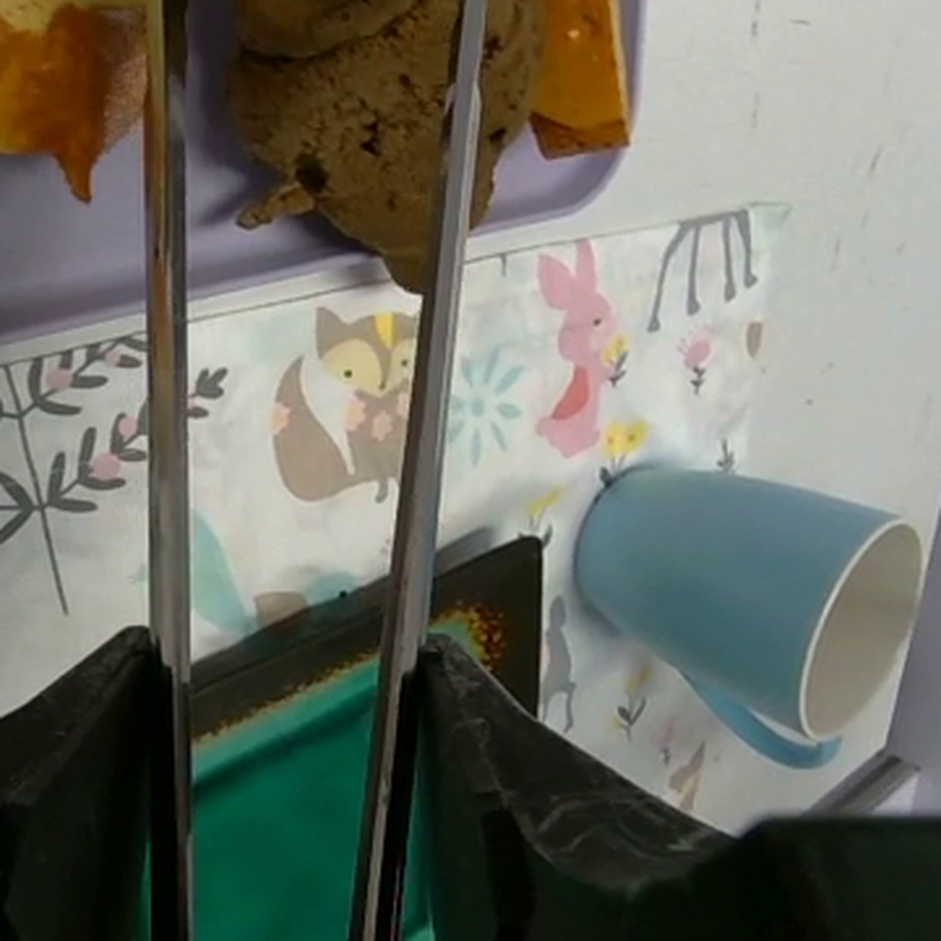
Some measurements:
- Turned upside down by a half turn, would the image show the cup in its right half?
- No
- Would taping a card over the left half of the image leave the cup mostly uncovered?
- Yes
